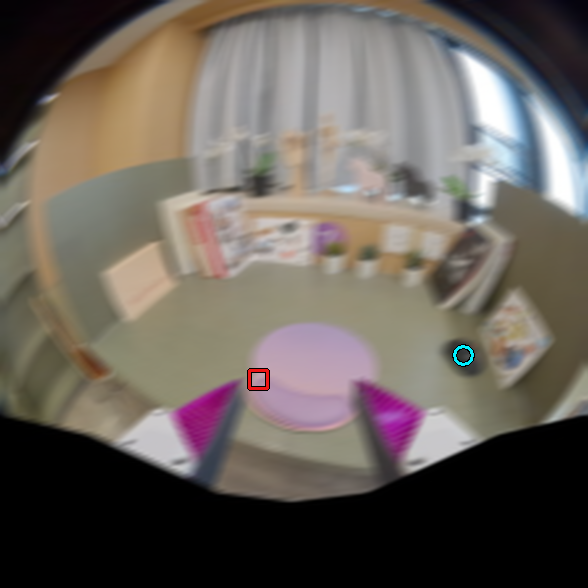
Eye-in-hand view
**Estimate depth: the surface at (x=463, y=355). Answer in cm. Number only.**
35.4

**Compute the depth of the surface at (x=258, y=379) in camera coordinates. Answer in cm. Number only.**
36.3

